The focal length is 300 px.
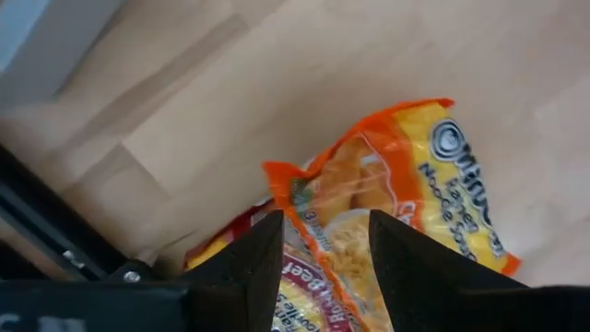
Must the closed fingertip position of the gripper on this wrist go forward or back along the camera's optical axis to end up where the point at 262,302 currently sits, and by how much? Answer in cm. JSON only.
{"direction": "back", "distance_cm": 3.8}

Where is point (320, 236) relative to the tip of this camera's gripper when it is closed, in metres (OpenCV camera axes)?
(0.002, 0.016, 0.046)

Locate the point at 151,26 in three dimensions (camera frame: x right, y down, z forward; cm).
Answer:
(-8.2, -8.0, 16.6)

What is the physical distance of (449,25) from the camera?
17.2 centimetres

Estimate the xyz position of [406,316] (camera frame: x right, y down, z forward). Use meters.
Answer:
(0.028, 0.039, 0.077)

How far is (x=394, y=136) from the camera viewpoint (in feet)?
0.514

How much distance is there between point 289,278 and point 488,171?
150 mm

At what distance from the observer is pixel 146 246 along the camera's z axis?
0.208 metres

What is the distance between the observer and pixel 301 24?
169 millimetres

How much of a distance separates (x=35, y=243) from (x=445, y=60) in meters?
0.277

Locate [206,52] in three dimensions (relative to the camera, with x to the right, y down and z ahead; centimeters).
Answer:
(-5.2, -6.7, 17.1)

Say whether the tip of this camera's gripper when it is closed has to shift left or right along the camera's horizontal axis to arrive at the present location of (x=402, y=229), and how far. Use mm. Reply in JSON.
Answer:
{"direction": "right", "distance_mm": 21}

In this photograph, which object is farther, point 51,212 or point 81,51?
point 51,212

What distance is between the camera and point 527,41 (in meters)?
0.176

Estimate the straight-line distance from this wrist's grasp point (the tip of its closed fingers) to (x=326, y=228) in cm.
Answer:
4.8

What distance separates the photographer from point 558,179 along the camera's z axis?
0.672 ft

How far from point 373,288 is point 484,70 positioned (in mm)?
146

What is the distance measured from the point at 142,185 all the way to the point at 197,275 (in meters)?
0.156

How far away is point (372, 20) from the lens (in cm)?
16.9

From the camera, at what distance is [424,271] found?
6.7cm

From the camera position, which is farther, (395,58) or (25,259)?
(25,259)

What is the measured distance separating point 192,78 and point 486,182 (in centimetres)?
20.4

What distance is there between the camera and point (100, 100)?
177 mm

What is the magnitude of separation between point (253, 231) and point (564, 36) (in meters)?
0.217

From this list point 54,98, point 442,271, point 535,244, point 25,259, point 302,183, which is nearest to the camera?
point 442,271

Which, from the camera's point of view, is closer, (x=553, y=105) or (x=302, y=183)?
(x=302, y=183)

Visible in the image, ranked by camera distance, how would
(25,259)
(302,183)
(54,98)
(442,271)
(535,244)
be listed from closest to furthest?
(442,271), (302,183), (54,98), (25,259), (535,244)
